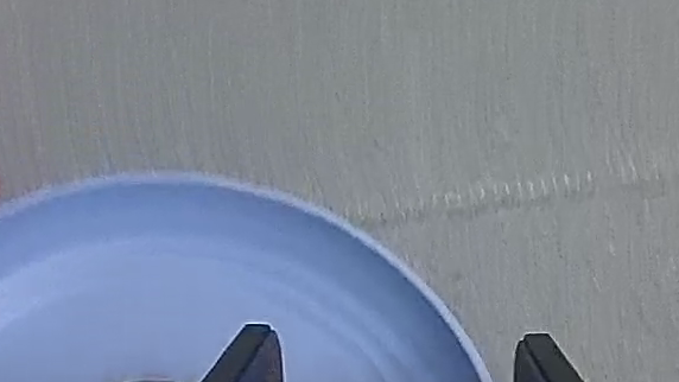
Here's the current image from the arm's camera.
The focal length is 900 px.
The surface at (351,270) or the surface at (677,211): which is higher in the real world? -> It's the surface at (351,270).
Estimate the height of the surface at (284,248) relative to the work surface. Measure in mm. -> It's 17 millimetres up.
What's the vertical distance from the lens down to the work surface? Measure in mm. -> The camera is at 243 millimetres.
